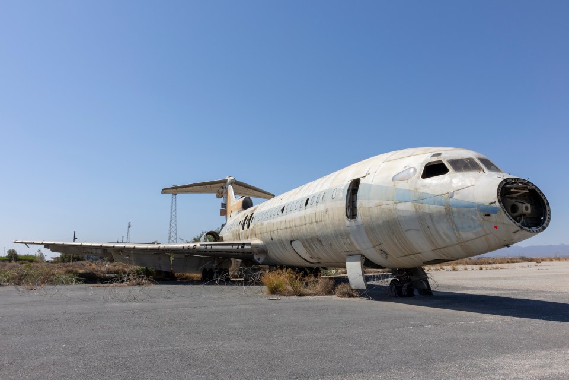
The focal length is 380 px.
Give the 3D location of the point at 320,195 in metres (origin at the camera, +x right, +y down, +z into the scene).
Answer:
(1.16, 0.18, 11.95)

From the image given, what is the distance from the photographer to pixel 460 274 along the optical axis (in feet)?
76.3

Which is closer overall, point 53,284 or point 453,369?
point 453,369

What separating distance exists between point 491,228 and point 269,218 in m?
9.48

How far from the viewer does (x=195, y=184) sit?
28.4m

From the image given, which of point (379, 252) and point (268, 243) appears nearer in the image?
point (379, 252)

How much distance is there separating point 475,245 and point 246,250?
10280 millimetres

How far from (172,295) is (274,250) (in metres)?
4.69

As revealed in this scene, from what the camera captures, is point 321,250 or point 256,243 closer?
point 321,250

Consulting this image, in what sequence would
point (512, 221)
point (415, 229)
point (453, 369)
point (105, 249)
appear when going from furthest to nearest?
point (105, 249) > point (415, 229) > point (512, 221) > point (453, 369)

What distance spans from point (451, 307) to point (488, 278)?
1171cm

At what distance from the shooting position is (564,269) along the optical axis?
26938 millimetres

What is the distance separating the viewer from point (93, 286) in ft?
50.6

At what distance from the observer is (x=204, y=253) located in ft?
58.1

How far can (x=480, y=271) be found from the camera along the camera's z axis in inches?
1001

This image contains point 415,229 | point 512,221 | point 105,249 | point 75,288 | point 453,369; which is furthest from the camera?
point 105,249

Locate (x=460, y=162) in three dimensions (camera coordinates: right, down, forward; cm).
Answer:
(394, -62, 842)

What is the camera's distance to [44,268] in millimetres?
22859

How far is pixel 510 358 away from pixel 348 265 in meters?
6.50

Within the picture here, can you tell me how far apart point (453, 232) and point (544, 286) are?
812 cm

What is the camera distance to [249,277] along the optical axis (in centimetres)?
1723

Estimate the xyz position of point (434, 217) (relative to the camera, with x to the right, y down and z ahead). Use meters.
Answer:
(3.20, 0.59, 8.05)

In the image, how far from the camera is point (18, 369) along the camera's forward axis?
387cm
